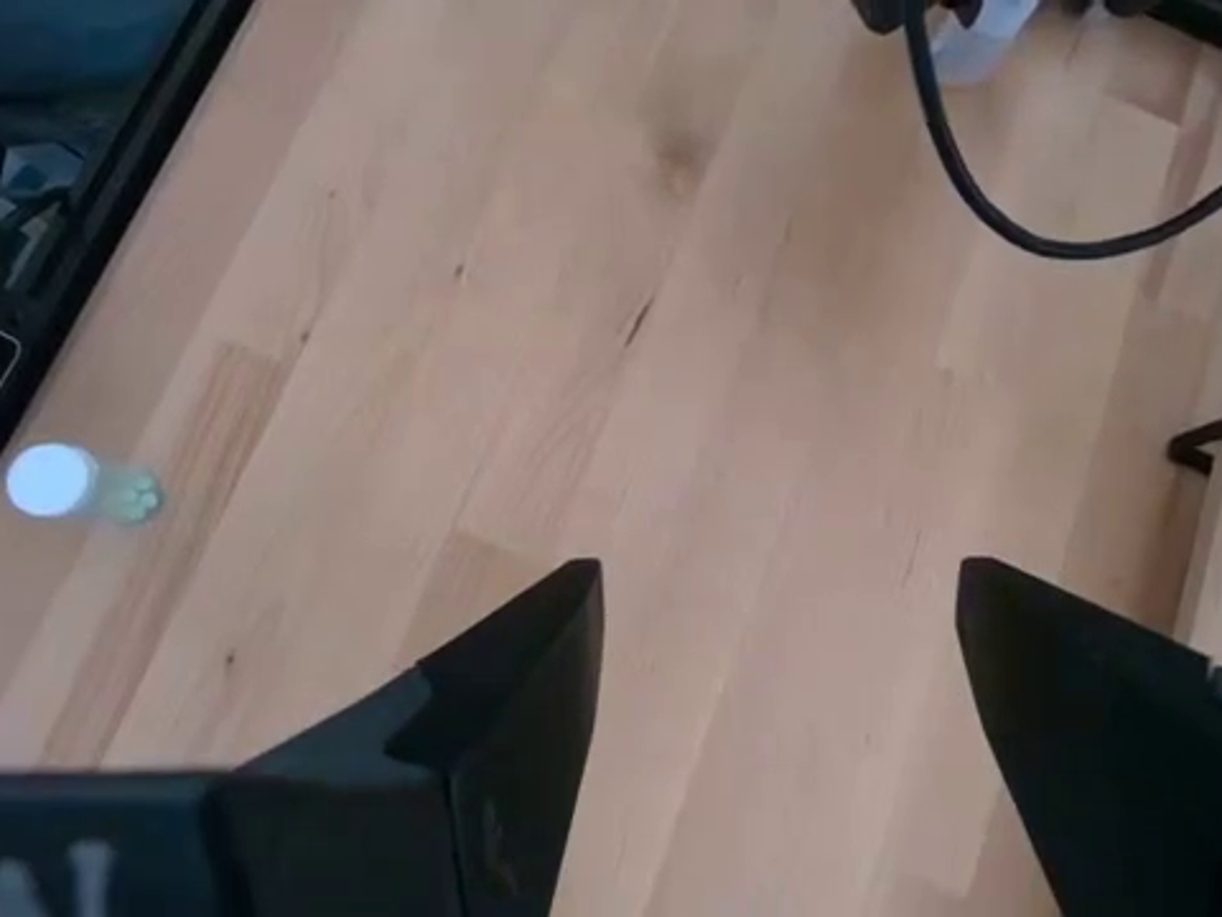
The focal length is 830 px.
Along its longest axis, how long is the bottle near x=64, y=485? 2.3 inches end to end.
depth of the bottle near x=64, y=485 Maybe 11.8 inches.
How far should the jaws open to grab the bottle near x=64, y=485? Close to 1.0 inches.
